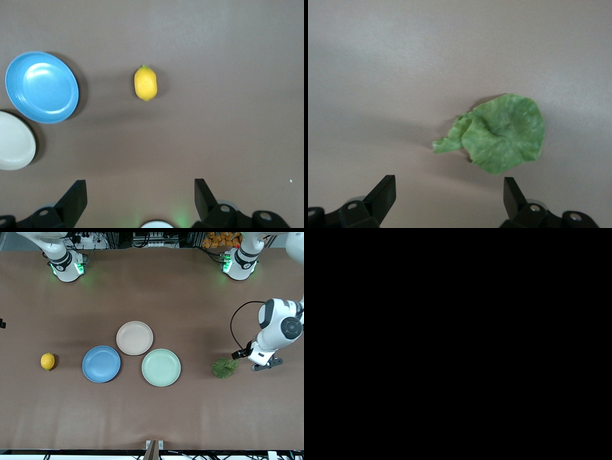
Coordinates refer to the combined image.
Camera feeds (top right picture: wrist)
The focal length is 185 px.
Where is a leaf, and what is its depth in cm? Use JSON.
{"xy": [498, 133], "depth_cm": 24.7}
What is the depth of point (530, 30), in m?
0.226
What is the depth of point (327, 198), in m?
0.265
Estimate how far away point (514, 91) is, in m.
0.241
